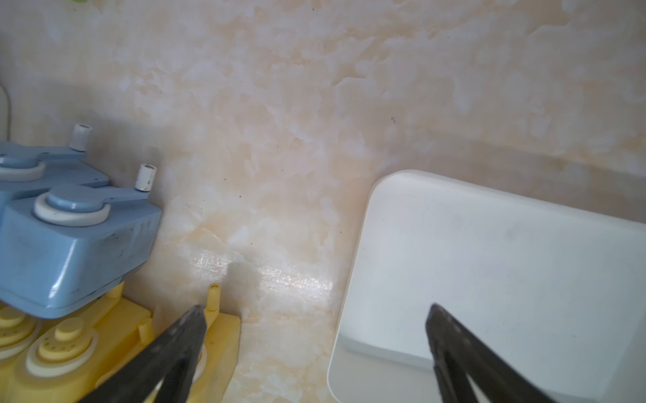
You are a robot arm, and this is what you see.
With x growing to the right, is centre_x minus the light blue plastic pencil sharpeners seen at (80, 255)'s x greater than zero?
Answer:
yes
Seen from the wrist camera, if the light blue plastic pencil sharpeners seen at (80, 255) were carried over to a box held by the gripper, which way would the light blue plastic pencil sharpeners seen at (80, 255) move, right or left?
Answer:
right
Would turning the camera to the right make the white rectangular plastic tray seen at (490, 265) drift toward the edge of the frame?
Answer:
no
